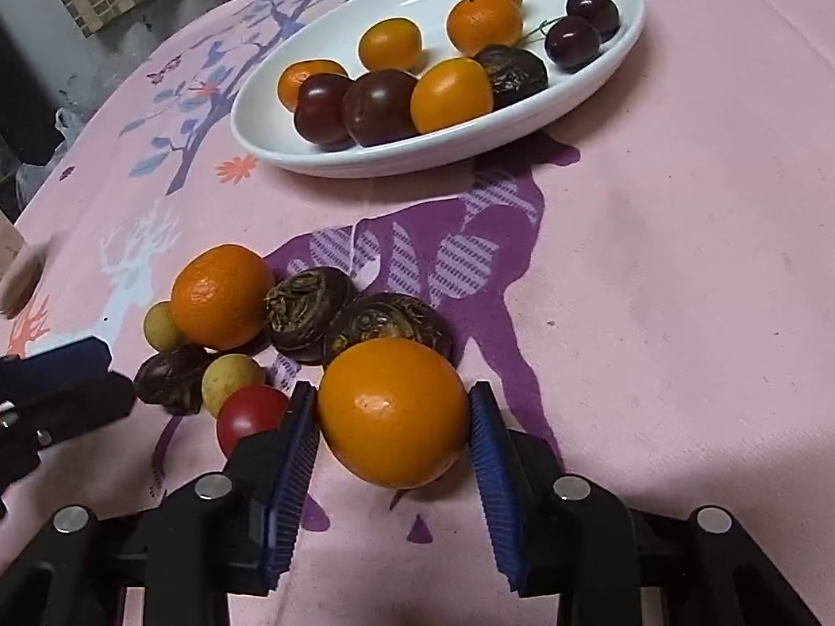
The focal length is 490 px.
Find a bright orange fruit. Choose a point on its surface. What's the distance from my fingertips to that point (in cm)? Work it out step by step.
Where the fingertips would meet: at (398, 407), depth ≈ 12.9 cm
Bright orange fruit: at (393, 413), depth ≈ 10.5 cm
Ahead = object depth - fingertip depth = 10.5 - 12.9 = -2.4 cm
Right of the fingertips ≈ -0.1 cm
Down from the fingertips ≈ -0.5 cm
Straight-line distance = √(ahead² + right² + down²) = √((-2.4)² + (-0.1)² + (-0.5)²) = 2.5 cm
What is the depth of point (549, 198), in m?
0.184
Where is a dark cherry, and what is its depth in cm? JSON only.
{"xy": [375, 105], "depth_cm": 20.8}
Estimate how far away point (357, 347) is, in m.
0.120
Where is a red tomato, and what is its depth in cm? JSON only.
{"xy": [252, 410], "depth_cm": 14.4}
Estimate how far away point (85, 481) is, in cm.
18.3
